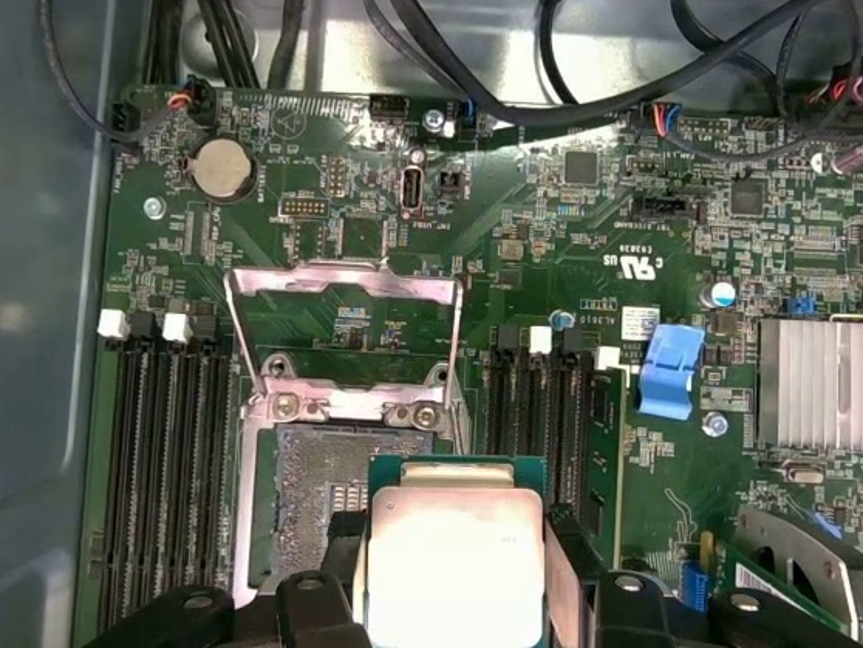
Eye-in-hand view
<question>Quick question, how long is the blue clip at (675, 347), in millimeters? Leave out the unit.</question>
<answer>30</answer>
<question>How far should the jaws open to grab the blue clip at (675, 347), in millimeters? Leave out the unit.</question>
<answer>16</answer>
